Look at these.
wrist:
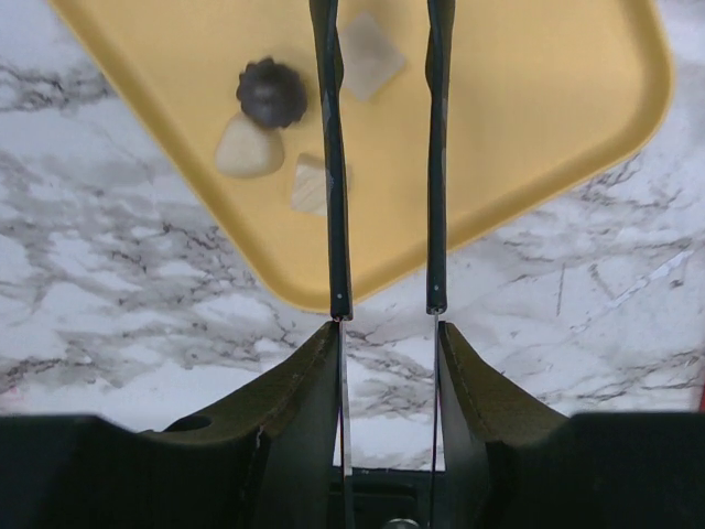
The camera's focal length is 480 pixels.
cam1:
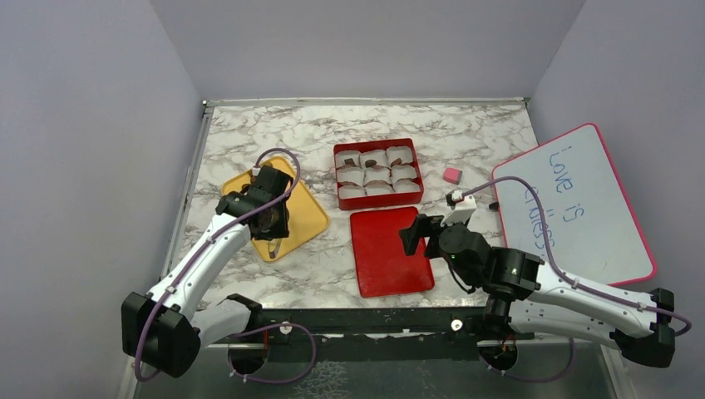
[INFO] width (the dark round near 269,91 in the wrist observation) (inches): 1.1
